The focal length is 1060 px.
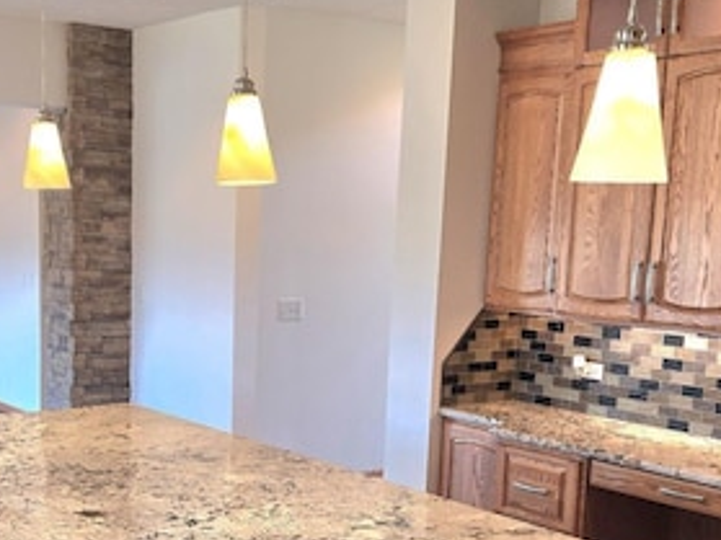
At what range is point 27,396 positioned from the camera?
7.38 metres

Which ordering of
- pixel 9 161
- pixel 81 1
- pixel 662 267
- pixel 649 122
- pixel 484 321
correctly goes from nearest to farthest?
1. pixel 649 122
2. pixel 662 267
3. pixel 484 321
4. pixel 81 1
5. pixel 9 161

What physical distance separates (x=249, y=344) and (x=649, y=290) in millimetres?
2445

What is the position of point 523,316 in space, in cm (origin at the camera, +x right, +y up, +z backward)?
(70, -21, -474)

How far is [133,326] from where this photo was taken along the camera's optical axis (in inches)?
252

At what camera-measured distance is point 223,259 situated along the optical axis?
573 centimetres

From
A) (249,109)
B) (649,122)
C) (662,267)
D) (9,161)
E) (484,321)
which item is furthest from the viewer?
(9,161)

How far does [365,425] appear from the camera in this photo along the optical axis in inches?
247

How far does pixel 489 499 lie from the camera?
4.15 meters

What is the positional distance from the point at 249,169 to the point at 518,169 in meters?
2.08

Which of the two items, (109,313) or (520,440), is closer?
(520,440)

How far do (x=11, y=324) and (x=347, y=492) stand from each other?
567 cm

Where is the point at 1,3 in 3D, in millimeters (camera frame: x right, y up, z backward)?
(-1846, 1357, -5480)

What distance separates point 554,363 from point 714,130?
1.28 m

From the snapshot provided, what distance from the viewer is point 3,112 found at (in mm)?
8022

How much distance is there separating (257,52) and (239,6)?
0.26 metres

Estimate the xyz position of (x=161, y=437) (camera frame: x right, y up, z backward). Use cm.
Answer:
(-62, -52, -323)

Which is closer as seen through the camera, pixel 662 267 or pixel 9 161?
pixel 662 267

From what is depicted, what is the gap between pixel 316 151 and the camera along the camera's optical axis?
595cm

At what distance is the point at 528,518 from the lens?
3.98 metres

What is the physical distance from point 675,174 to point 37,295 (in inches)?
181

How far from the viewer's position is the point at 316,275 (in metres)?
6.01

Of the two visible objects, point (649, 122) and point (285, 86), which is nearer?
point (649, 122)
